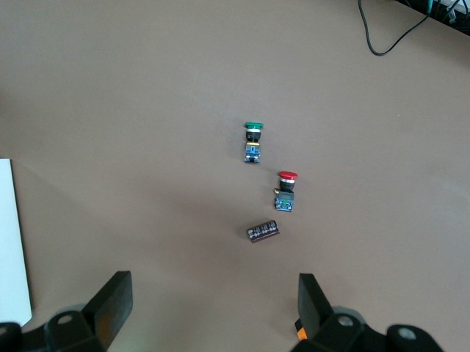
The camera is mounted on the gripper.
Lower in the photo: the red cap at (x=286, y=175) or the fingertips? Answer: In the photo, the fingertips appear lower than the red cap at (x=286, y=175).
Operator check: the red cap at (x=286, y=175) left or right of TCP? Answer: The answer is right.
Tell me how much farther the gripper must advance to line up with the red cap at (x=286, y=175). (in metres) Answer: Around 0.405 metres to go.
